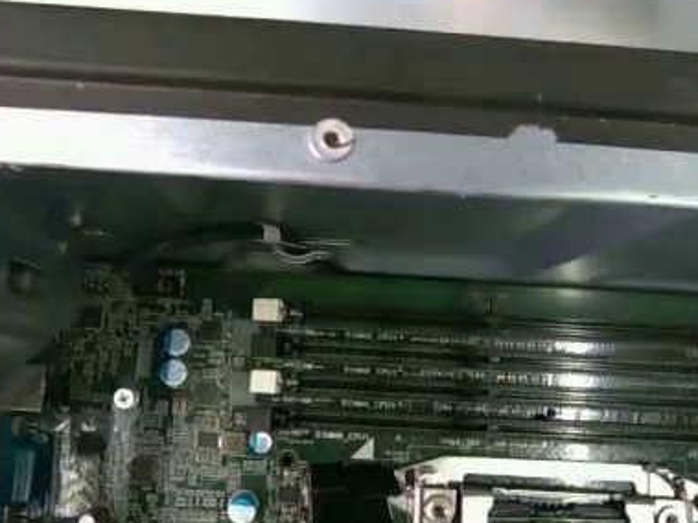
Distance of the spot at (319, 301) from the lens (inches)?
About 8.9 in
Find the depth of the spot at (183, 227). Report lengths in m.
About 0.167 m
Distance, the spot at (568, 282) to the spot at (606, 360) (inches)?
About 1.0 in
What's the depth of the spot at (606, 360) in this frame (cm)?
About 23.4 cm
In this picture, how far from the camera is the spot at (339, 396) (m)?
About 0.224 m
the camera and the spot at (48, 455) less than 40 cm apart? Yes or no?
Yes
